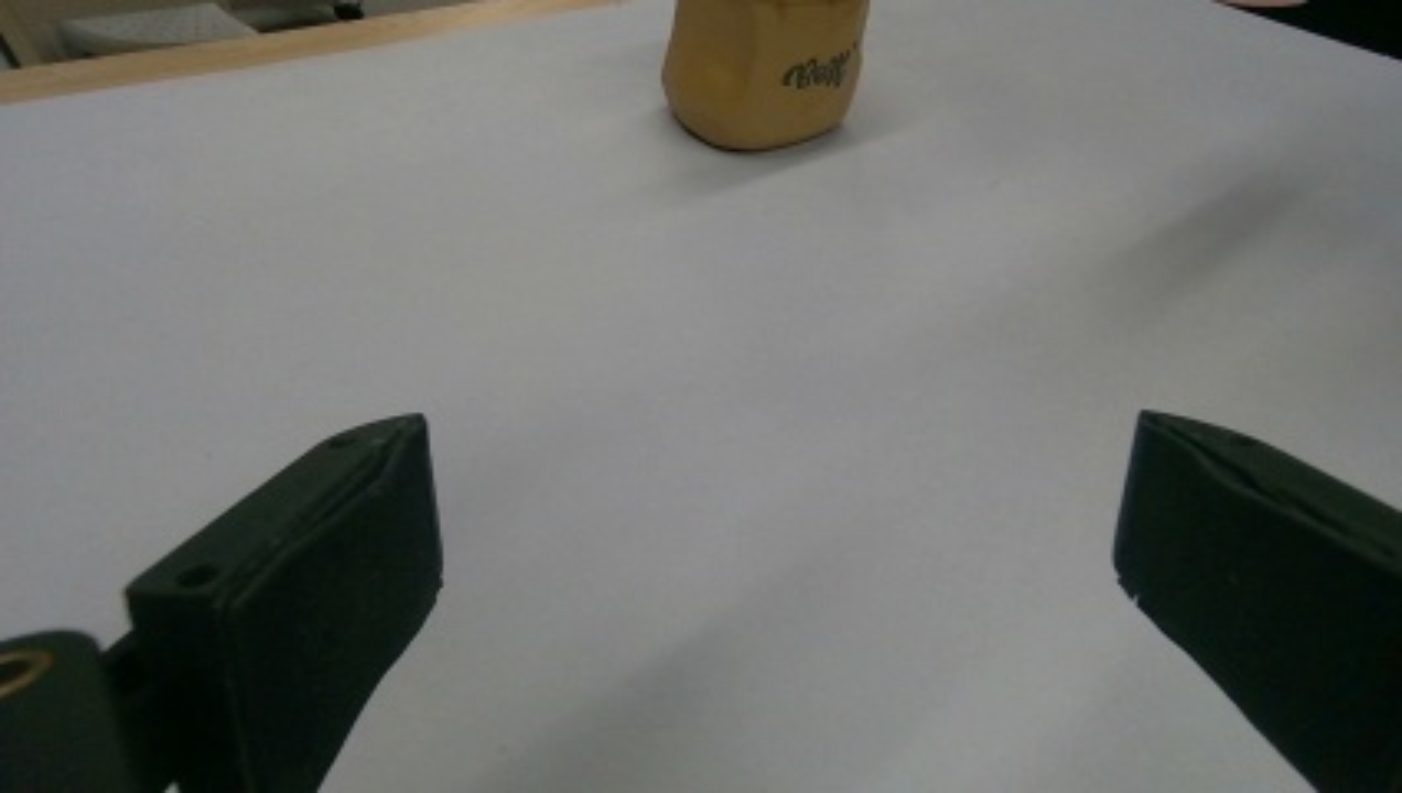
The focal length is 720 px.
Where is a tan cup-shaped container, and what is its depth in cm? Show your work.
Location: (762, 67)
Endpoints: (662, 74), (858, 74)
Size in the image = 858 - 662 = 196 px
Actual size ~ 8.2 cm
Depth = focal length * actual size / size in the image = 720 * 8.2 / 196 = 30.1 cm
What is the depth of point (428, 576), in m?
0.084
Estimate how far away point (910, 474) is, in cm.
19.1
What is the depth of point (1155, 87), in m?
0.391
